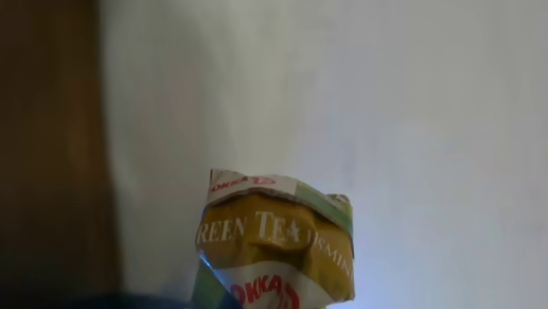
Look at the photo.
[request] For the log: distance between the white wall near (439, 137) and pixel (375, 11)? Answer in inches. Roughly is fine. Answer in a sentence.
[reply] The distance is about 3 inches.
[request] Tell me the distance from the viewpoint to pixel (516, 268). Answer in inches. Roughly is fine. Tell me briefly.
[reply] Roughly 7 inches from the viewpoint.
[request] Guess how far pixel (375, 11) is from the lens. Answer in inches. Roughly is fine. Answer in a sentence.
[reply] The depth is 7 inches.
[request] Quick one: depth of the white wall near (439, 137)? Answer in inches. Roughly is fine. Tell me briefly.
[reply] About 7 inches from the camera.
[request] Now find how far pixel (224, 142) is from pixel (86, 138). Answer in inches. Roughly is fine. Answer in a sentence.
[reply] The distance is about 3 inches.
